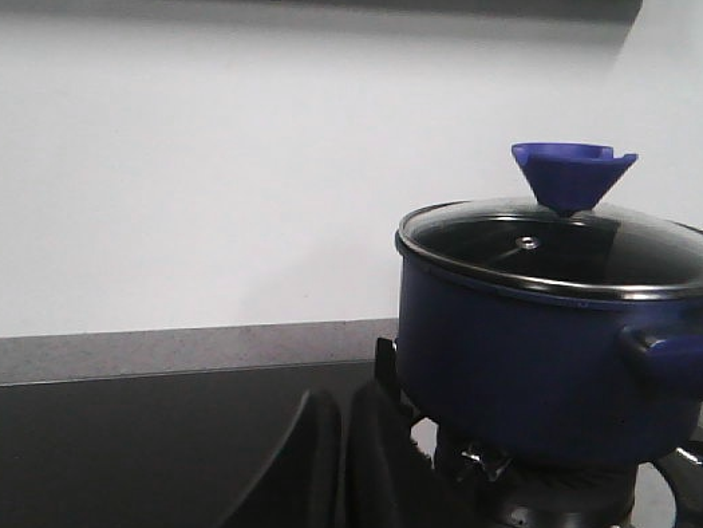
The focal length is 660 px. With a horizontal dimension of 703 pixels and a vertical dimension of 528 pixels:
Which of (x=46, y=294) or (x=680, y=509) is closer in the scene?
(x=680, y=509)

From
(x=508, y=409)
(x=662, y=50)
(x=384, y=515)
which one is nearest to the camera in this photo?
(x=384, y=515)

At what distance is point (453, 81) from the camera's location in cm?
57.5

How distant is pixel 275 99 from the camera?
54.6cm

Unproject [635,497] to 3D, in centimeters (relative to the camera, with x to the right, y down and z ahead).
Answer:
(15.2, 12.5, 36.1)

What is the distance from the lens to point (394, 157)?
1.919 feet

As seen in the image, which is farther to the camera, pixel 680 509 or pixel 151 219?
pixel 151 219

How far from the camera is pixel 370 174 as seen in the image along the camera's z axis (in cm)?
58.5

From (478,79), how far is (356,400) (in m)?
0.517

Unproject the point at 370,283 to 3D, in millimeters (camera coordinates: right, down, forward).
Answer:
(18, 18, 623)

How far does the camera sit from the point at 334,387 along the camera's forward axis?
0.497 m

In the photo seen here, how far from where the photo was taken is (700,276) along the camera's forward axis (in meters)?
0.289

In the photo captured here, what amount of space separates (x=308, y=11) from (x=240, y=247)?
0.675 ft

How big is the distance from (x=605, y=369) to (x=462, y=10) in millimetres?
375

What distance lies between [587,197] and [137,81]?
0.357 metres

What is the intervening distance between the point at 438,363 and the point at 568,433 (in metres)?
0.066

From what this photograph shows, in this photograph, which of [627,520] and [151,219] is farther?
[151,219]

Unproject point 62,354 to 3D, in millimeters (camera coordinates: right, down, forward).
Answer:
(-232, 72, 533)

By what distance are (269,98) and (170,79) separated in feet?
0.261

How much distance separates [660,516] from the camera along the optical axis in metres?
0.356

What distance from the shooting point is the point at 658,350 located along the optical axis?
0.267 m

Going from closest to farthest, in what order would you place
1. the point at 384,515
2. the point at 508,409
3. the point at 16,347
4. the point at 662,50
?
the point at 384,515 < the point at 508,409 < the point at 16,347 < the point at 662,50

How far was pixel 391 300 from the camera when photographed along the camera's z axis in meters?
0.635
